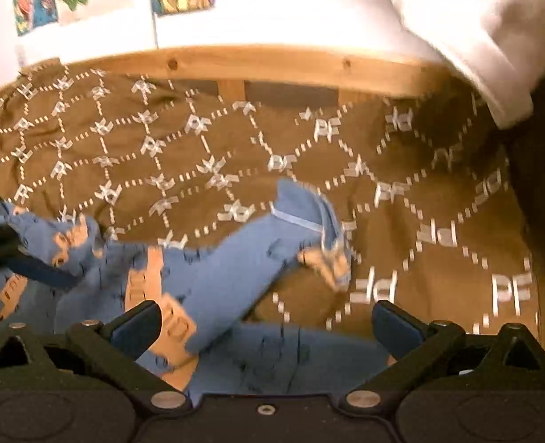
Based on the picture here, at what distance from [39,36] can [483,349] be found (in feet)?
3.39

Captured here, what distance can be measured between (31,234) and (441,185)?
47.4cm

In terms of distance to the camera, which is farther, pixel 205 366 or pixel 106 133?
pixel 106 133

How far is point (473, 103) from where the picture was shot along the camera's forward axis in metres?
0.27

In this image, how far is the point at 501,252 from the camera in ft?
0.65

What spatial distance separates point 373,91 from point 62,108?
19.55 inches

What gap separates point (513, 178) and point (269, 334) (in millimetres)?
235

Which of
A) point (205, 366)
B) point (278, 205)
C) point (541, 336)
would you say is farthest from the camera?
point (278, 205)

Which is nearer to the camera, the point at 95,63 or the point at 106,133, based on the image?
the point at 106,133

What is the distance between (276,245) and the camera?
0.27 m

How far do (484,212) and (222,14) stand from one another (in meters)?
0.50

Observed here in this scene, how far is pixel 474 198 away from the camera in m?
0.25

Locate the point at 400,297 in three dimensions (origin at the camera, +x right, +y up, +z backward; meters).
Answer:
(0.091, -0.053, -0.219)

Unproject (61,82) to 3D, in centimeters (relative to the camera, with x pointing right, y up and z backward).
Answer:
(-38.5, 25.6, -48.3)

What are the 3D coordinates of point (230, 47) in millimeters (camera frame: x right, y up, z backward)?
(-62, 263, -456)

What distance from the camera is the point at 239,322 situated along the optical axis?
24.6 centimetres

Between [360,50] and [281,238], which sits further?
[360,50]

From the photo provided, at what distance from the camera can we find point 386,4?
15.40 inches

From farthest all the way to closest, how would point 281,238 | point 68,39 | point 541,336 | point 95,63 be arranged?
point 68,39 > point 95,63 > point 281,238 > point 541,336

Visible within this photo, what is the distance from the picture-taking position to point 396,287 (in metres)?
0.22

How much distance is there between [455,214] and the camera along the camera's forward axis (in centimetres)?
24.9

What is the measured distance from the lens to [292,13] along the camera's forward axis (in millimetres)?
450

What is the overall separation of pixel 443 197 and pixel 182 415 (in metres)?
0.28
